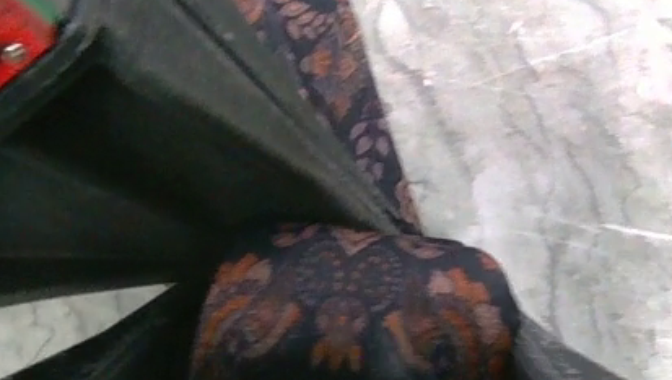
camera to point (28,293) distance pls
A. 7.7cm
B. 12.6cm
B
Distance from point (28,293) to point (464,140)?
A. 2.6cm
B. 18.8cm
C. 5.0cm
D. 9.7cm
D
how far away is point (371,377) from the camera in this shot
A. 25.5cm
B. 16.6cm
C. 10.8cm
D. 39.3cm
C
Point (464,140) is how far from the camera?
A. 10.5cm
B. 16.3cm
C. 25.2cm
B
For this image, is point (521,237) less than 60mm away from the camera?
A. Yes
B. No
B
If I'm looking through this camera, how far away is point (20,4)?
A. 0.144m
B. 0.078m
B
